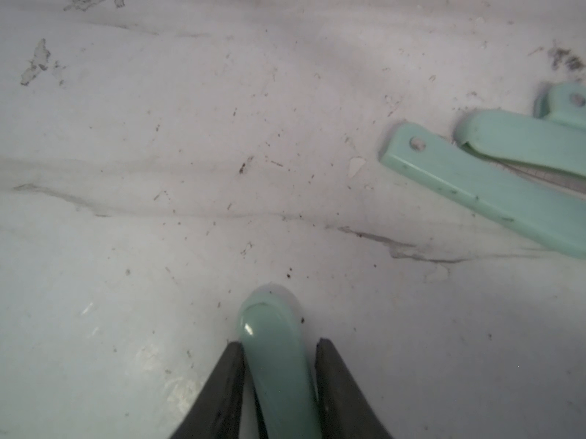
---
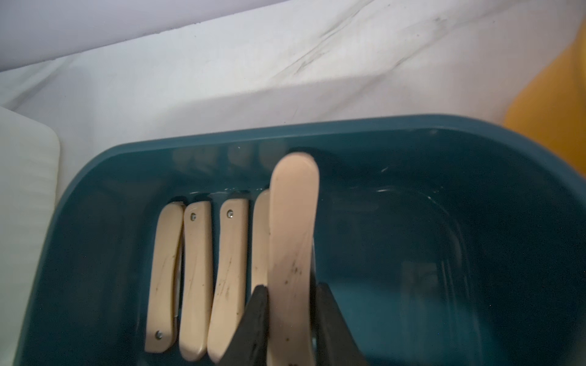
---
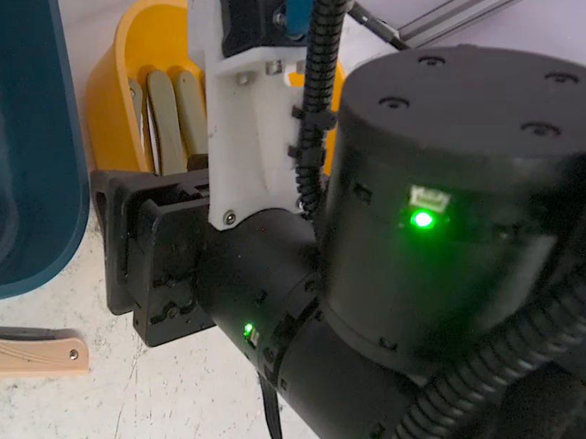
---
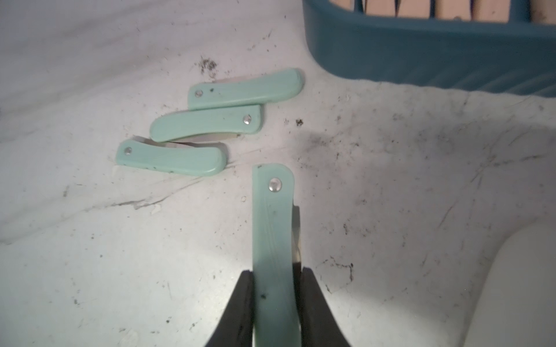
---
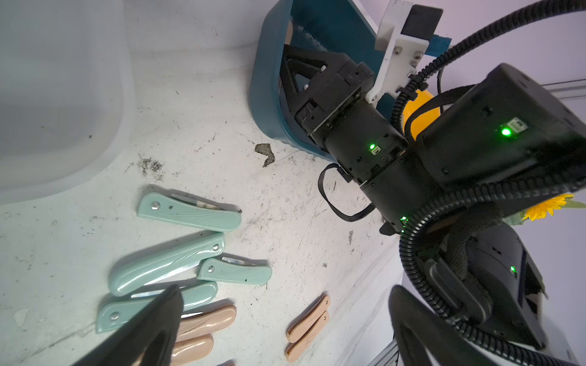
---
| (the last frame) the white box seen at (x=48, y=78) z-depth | 13.5 cm. |
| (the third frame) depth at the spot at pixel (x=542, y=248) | 10.6 cm. |
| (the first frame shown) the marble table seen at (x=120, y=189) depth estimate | 10.8 cm. |
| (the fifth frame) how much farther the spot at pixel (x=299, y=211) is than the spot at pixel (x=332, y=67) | 13.0 cm. |
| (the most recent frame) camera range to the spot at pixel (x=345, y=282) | 41.7 cm. |
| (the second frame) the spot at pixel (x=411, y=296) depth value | 12.0 cm. |
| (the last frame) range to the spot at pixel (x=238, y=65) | 21.9 cm. |
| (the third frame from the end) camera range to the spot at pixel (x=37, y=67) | 24.3 cm. |
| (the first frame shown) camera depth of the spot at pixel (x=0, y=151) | 10.9 cm. |
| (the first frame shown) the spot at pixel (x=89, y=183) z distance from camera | 10.8 cm. |
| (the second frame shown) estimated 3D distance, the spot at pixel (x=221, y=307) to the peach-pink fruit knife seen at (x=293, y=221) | 9.1 cm. |
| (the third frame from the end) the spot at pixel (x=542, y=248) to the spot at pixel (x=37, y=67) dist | 24.4 cm. |
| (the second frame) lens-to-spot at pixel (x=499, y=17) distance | 14.2 cm. |
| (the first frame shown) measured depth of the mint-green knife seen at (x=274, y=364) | 8.8 cm. |
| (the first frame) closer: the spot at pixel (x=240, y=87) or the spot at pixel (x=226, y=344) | The spot at pixel (x=226, y=344). |
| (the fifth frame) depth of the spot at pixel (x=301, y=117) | 18.1 cm. |
